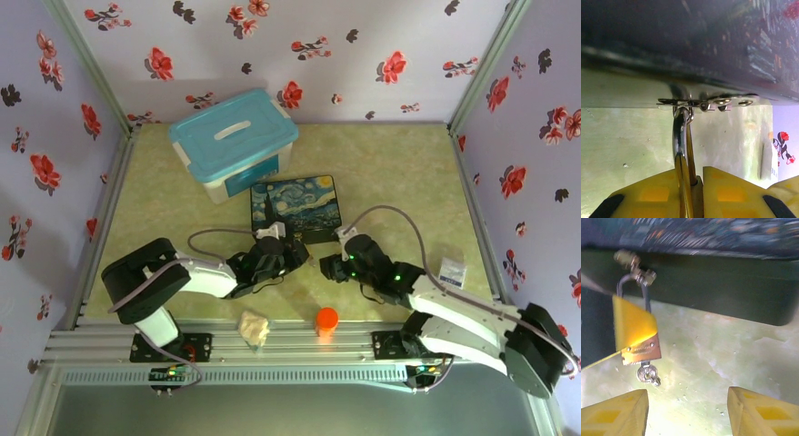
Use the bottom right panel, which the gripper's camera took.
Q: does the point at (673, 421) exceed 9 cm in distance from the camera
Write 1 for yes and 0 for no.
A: 1
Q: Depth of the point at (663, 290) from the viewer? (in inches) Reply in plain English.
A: In this image, the depth of the point at (663, 290) is roughly 6.8 in.
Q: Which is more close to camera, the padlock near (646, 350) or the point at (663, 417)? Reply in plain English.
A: In the comparison between the padlock near (646, 350) and the point at (663, 417), the closer to the camera is the padlock near (646, 350).
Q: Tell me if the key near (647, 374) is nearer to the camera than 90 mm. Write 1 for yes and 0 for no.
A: 0
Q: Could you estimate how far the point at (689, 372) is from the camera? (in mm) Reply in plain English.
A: The point at (689, 372) lies at roughly 179 mm from the camera.
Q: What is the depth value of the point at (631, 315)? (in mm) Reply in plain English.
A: The distance from the camera to the point at (631, 315) is 116 mm.
